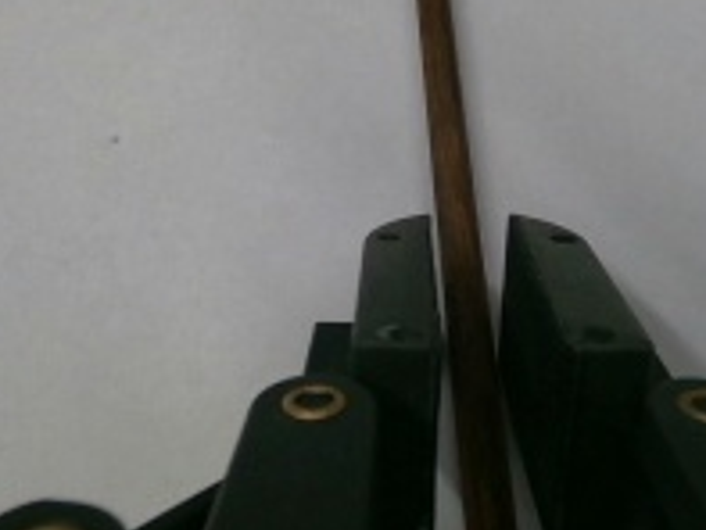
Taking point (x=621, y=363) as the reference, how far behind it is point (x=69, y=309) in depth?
Estimated 5.1 centimeters.

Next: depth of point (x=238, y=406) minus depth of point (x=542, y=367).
Depth difference is 3.5 centimeters.

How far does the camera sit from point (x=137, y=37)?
Estimated at 13.6 centimeters.

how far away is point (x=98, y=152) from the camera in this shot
12.8 centimeters from the camera.

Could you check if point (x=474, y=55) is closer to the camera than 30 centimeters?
Yes

